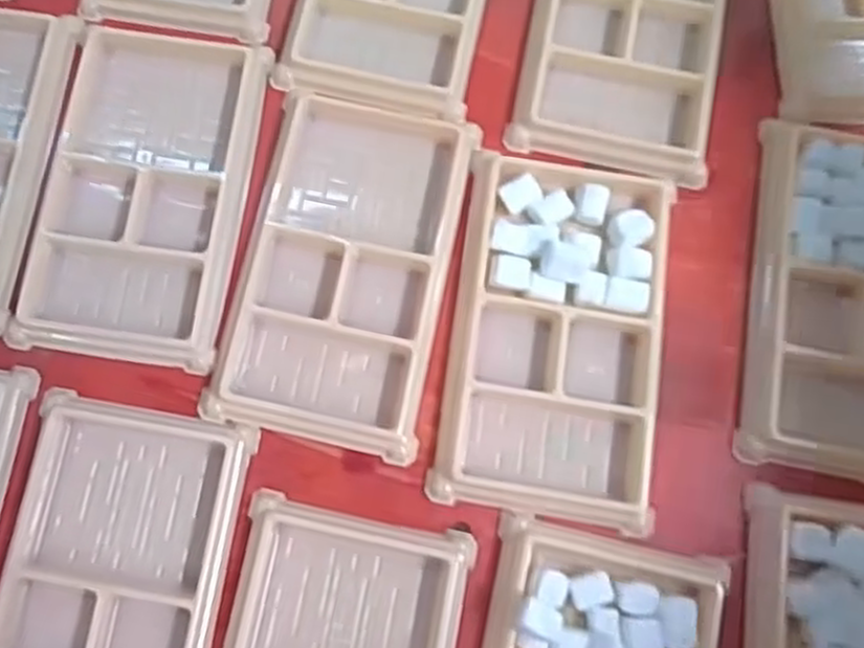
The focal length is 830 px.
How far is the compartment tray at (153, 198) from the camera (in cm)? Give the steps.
Endpoints: (170, 35), (102, 358)
Real size ≈ 13.3 cm
Size in pixels = √((170 - 102)² + (358 - 35)²) = 330 px
Distance = focal length × real size / size in pixels = 830 × 13.3 / 330 = 33.5 cm
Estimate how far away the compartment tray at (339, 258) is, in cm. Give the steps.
Endpoints: (392, 110), (306, 439)
Real size ≈ 13.2 cm
Size in pixels = √((392 - 306)² + (439 - 110)²) = 340 px
Distance = focal length × real size / size in pixels = 830 × 13.2 / 340 = 32.2 cm
